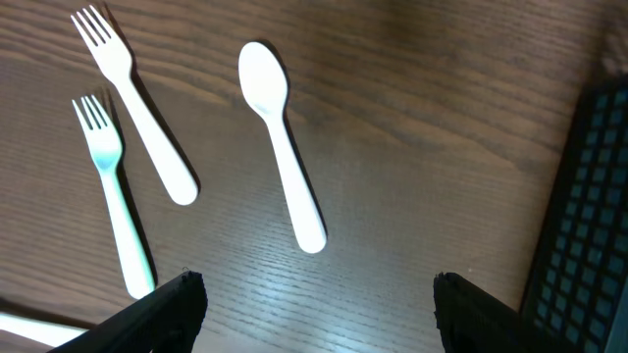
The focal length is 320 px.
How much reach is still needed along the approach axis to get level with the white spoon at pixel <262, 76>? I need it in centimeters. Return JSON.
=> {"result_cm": 17.0}
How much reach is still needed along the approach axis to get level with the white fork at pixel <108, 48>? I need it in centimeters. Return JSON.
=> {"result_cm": 18.7}
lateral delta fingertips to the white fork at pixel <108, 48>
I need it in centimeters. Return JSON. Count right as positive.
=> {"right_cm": -15.7}
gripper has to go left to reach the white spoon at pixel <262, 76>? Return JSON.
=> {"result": true}
